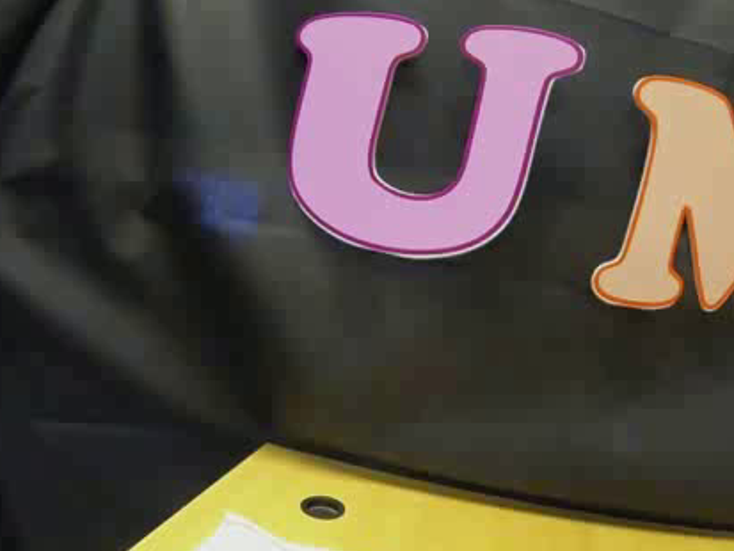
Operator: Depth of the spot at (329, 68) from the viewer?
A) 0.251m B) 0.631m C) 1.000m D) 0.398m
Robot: B
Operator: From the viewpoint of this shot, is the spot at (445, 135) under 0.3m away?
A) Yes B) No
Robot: B
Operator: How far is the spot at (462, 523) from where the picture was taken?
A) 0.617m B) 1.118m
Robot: A
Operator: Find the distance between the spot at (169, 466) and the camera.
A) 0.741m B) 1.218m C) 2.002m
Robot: A
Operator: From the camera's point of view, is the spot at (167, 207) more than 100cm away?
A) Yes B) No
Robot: B
